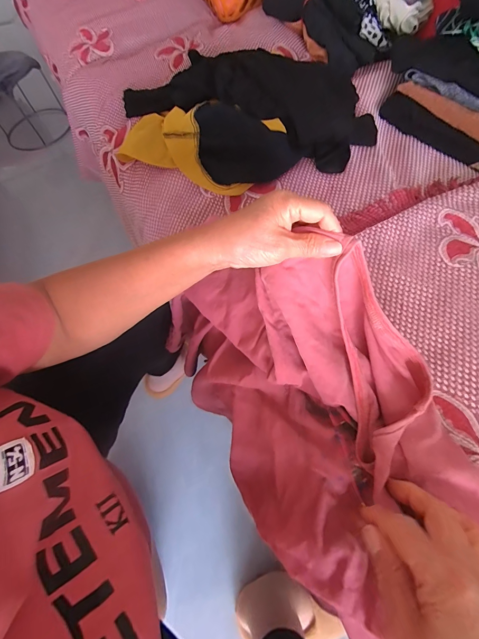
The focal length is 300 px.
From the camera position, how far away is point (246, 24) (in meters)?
0.617

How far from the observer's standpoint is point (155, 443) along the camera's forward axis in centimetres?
79.8

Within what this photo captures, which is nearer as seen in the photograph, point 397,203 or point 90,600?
point 90,600

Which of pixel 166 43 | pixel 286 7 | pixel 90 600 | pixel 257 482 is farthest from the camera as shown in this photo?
pixel 166 43

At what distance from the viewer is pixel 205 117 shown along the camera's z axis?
42.0 cm

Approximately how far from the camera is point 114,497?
0.307 meters

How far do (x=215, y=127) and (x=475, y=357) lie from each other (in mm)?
451

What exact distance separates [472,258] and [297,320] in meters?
0.252

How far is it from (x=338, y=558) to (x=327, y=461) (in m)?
0.073

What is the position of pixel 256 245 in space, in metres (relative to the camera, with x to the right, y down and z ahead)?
(0.014, -0.066, 0.252)

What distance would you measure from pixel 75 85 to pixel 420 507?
106.2cm

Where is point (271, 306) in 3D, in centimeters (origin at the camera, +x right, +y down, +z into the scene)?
(3.3, -1.8, 31.3)

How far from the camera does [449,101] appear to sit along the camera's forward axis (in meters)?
0.420

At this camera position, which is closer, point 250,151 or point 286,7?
point 250,151

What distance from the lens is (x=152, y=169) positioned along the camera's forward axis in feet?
1.620

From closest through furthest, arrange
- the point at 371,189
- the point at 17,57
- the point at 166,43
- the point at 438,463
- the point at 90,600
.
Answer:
the point at 90,600
the point at 438,463
the point at 371,189
the point at 166,43
the point at 17,57

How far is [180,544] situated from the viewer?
710 mm

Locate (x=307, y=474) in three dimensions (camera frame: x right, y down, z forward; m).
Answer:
(0.069, 0.151, 0.340)

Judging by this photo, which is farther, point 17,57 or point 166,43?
point 17,57

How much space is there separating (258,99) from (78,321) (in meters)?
0.389

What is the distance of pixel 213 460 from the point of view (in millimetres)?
781

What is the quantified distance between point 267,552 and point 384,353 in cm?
56.2

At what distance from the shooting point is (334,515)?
32.0cm
